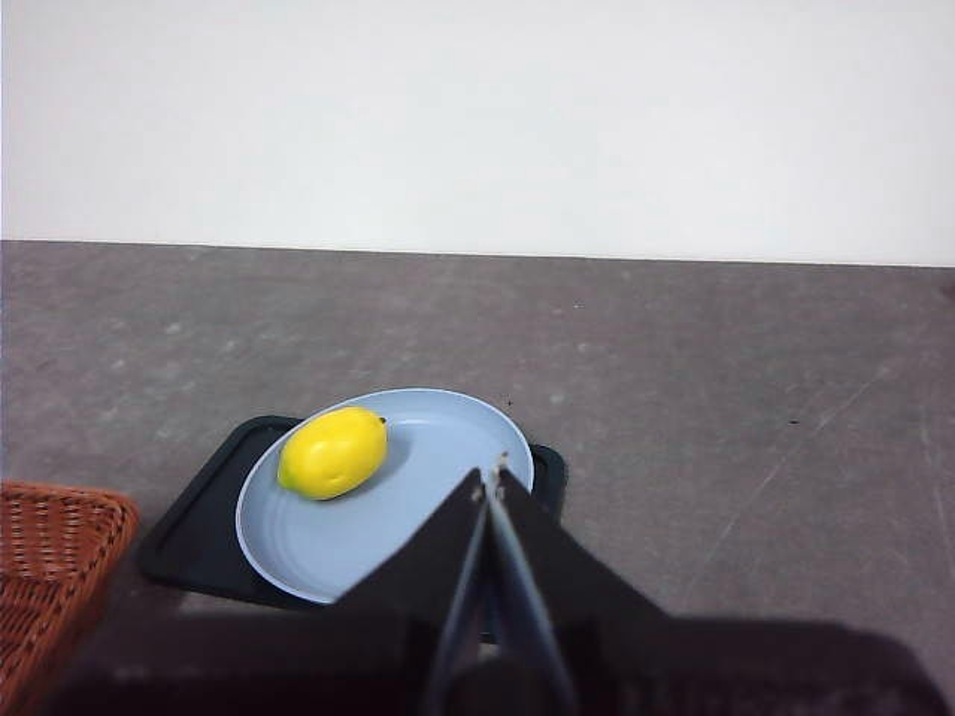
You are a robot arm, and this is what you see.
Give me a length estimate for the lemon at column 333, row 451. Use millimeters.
About 79 mm.
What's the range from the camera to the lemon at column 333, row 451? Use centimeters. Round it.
About 45 cm.
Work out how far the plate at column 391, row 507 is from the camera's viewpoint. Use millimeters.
About 463 mm.
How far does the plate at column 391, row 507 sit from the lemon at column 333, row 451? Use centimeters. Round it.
About 6 cm.
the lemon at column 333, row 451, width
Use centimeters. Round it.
About 5 cm.
